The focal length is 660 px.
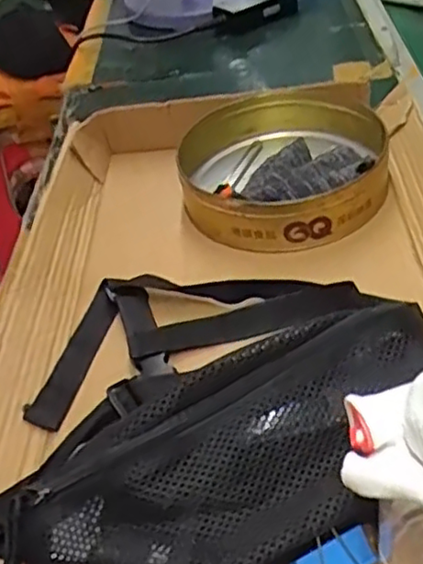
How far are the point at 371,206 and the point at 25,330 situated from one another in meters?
0.30

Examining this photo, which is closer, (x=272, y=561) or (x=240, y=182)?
(x=272, y=561)

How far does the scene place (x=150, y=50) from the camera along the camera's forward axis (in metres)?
0.90

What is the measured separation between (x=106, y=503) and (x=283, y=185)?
322mm

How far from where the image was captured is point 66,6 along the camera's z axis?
1.20 metres

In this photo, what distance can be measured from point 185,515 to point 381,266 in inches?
10.72

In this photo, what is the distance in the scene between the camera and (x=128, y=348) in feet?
1.60

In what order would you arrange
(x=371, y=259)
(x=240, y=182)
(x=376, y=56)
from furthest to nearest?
(x=376, y=56), (x=240, y=182), (x=371, y=259)

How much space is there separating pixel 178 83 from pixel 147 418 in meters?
0.58

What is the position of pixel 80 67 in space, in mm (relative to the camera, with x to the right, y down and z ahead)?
(-176, -289, 900)

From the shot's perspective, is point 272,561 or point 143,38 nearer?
point 272,561

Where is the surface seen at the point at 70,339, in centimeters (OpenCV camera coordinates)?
(-10.8, 4.4, 51.2)

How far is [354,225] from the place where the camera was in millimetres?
560

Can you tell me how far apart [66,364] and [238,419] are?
0.558ft

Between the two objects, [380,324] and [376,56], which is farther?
[376,56]

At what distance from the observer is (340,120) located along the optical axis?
2.109 ft

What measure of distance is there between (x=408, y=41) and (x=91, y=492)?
2.707ft

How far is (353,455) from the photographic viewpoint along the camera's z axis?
0.871 feet

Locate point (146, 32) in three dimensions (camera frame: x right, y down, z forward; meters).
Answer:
(-0.092, -0.351, 0.939)

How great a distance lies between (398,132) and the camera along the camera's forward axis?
2.059 feet

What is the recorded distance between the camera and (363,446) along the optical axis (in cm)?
27.2

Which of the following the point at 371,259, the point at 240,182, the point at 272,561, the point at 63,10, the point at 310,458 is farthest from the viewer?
the point at 63,10

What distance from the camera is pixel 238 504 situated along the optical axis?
0.35 metres
